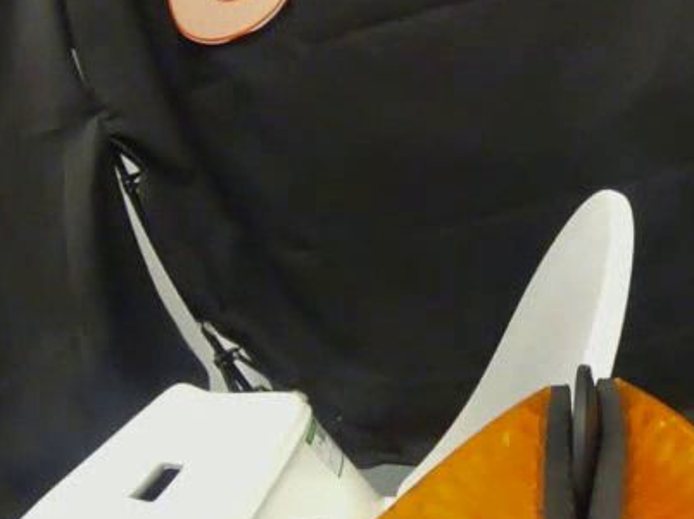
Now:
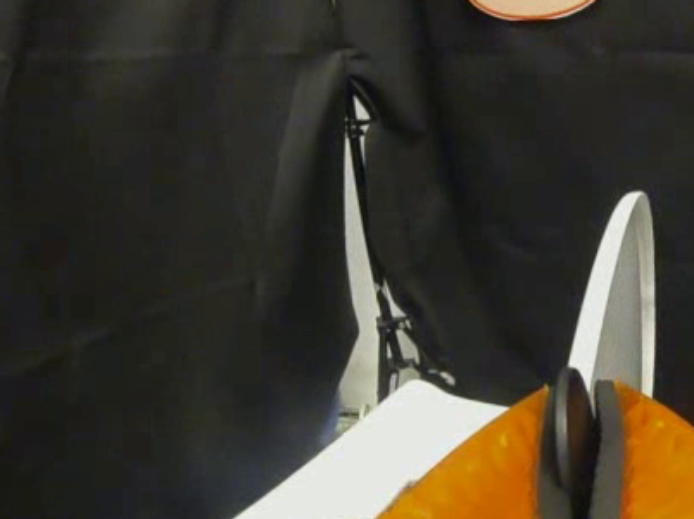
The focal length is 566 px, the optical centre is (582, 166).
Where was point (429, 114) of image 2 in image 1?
[190, 151]
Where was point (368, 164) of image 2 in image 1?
[151, 213]
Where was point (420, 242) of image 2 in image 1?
[225, 274]
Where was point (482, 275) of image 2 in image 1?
[288, 290]
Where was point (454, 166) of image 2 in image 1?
[225, 193]
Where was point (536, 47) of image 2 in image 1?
[249, 61]
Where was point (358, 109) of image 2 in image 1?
[126, 164]
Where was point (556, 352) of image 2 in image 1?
[382, 347]
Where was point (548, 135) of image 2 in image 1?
[284, 141]
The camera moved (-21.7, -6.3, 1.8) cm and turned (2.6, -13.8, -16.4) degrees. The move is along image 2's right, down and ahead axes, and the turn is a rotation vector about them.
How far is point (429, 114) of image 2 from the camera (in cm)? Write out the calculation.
Same point in image 1: (190, 151)
Lens distortion: too large to triangulate
Depth: about 114.0 cm
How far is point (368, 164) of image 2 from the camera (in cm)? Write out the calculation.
Same point in image 1: (151, 213)
Lens distortion: too large to triangulate
Depth: about 113.6 cm
